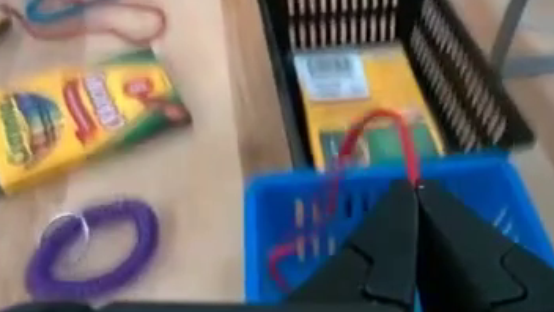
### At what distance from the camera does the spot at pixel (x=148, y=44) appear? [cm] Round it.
roughly 35 cm

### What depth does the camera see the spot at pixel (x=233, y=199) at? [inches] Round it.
roughly 11 in

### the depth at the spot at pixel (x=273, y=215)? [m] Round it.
roughly 0.22 m

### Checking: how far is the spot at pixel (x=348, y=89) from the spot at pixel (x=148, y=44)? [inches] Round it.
roughly 6 in

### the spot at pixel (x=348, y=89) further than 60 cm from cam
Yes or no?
no

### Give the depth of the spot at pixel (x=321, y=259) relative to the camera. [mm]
roughly 237 mm

